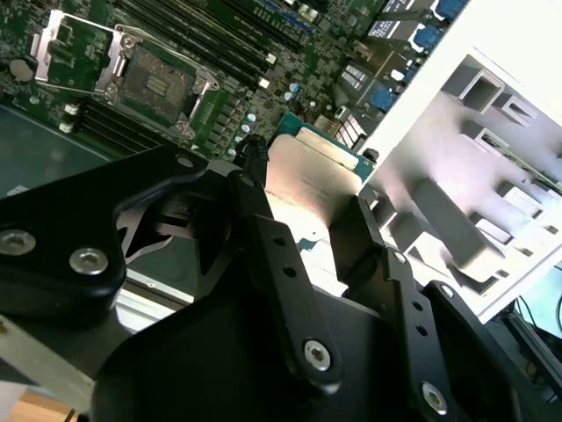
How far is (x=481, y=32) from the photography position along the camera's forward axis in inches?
6.83

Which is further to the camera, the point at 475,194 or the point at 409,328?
the point at 475,194

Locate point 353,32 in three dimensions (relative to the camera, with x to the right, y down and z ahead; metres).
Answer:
(0.066, -0.157, 0.309)

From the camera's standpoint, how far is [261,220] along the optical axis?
0.094m

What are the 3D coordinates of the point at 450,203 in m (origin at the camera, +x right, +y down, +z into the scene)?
(0.166, -0.005, 0.337)

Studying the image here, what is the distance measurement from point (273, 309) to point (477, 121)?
14.62 inches

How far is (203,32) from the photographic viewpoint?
308 mm

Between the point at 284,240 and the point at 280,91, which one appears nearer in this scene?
the point at 284,240

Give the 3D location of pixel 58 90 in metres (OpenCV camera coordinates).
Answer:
(-0.215, -0.114, 0.333)

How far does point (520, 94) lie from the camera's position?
332mm

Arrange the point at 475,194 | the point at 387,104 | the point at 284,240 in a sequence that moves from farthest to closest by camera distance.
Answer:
the point at 475,194
the point at 387,104
the point at 284,240

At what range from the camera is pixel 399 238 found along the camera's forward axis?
40.7 cm

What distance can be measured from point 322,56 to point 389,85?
0.118 meters

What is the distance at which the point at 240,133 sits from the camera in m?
0.352

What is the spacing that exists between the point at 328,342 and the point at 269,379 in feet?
0.044

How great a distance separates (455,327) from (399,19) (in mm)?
220

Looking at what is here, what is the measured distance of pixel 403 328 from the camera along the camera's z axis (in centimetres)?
8.4

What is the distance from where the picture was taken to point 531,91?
1.142 ft

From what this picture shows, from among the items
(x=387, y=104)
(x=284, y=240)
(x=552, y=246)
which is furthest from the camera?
(x=552, y=246)

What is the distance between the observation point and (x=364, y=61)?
0.260m

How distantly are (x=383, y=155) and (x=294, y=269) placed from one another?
0.143 m
